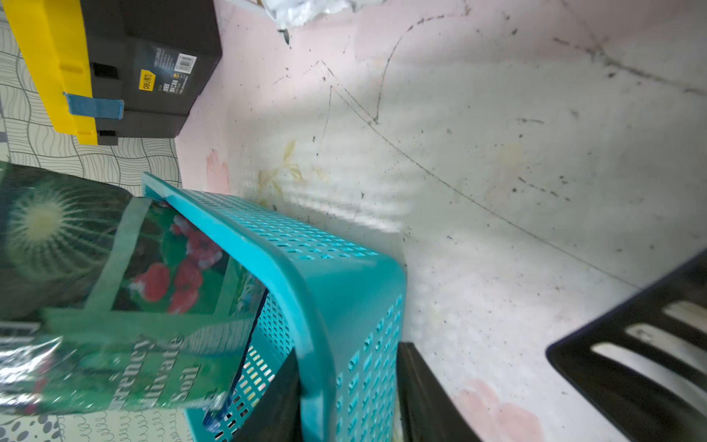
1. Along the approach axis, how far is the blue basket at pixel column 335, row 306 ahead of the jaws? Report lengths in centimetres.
0.7cm
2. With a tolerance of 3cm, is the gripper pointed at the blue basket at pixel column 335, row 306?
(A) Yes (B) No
A
